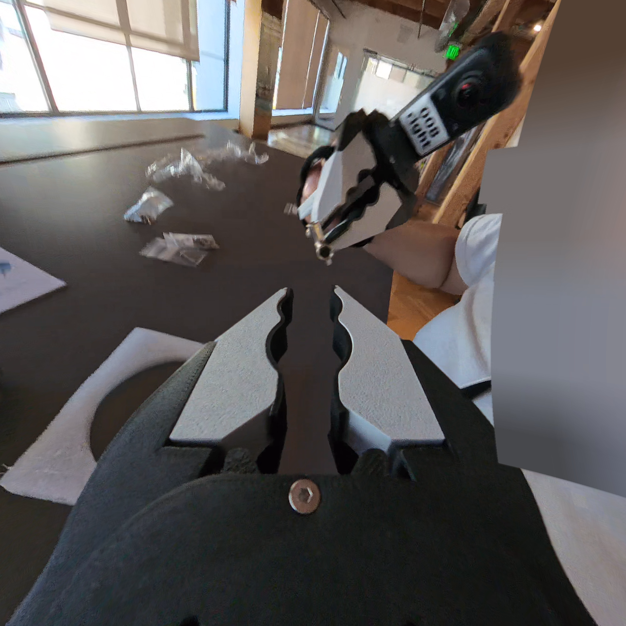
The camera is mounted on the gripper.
- the point at (2, 248) depth: 26.2 cm
- the point at (379, 249) distance from viewpoint: 38.0 cm
- the point at (183, 264) to the point at (74, 451) depth separation: 16.1 cm
